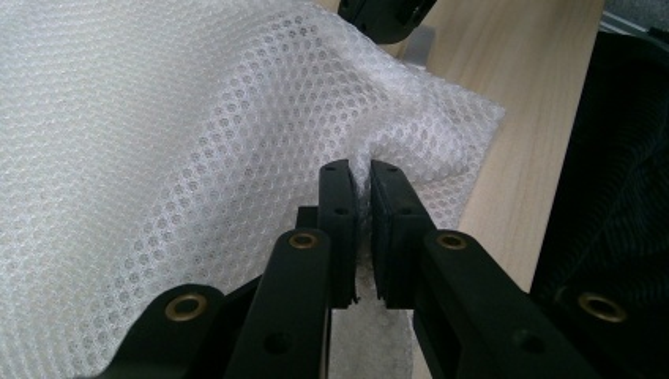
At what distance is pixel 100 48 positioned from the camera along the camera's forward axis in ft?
0.453

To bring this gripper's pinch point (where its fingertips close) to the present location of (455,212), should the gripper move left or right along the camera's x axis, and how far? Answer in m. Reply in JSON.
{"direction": "right", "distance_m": 0.030}

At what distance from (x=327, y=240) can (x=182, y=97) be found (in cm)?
9.4

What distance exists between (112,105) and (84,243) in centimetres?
5.4

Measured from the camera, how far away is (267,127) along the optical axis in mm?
104

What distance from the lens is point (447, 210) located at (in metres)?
0.110

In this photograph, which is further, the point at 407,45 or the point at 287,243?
the point at 407,45

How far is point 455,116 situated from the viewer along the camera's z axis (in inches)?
4.82

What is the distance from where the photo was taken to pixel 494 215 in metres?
0.133

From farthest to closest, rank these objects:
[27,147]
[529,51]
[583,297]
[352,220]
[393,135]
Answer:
[529,51], [27,147], [393,135], [352,220], [583,297]

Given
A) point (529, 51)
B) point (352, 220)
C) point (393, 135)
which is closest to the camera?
point (352, 220)

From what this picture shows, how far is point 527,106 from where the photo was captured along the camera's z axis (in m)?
0.147

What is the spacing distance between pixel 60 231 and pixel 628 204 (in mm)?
242

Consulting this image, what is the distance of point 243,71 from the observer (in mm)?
105

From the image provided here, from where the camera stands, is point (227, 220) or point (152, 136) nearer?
point (227, 220)

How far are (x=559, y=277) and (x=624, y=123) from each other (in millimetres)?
83

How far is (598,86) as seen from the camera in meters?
0.168

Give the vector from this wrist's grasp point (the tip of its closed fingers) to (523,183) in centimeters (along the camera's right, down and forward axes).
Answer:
(6.6, -1.0, 2.4)

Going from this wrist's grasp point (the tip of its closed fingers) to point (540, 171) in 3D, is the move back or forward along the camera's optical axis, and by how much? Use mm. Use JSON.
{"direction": "forward", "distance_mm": 26}

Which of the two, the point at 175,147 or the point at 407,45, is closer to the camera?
the point at 175,147

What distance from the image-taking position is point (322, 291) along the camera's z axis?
0.197ft

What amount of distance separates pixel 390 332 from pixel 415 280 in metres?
0.029

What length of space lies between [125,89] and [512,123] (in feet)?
0.521

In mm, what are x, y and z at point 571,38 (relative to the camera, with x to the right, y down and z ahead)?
(111, -71, 159)

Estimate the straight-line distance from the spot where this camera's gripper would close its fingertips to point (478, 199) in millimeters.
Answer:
52

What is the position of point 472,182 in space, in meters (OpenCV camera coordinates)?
(0.051, -0.003, 0.127)

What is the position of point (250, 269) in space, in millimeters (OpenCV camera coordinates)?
(-24, 23, 98)
